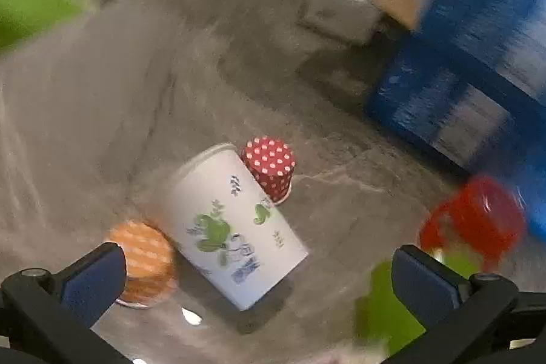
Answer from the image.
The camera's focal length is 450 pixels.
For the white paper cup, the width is 0.06 meters.
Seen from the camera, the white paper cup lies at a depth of 0.24 meters.
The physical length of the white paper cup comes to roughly 0.08 meters.
